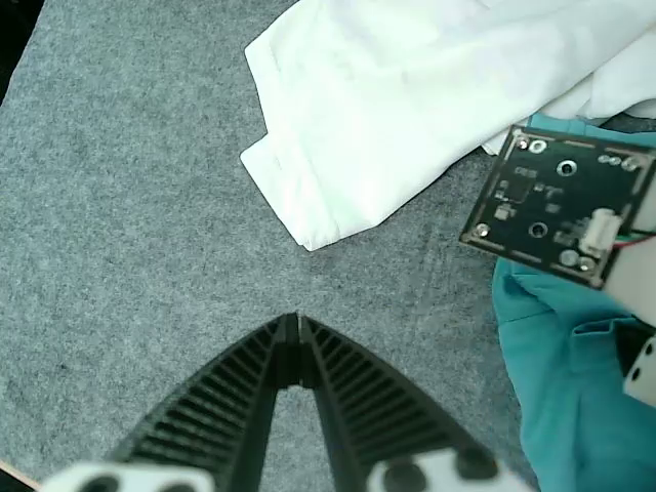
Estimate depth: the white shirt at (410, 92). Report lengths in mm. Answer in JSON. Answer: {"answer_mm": 272}
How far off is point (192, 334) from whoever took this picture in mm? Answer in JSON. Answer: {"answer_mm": 308}
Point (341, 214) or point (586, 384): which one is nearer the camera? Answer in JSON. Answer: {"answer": "point (586, 384)"}
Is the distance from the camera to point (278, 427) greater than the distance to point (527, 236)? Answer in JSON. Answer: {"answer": true}
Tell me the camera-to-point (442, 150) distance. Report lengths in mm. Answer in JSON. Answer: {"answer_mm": 268}
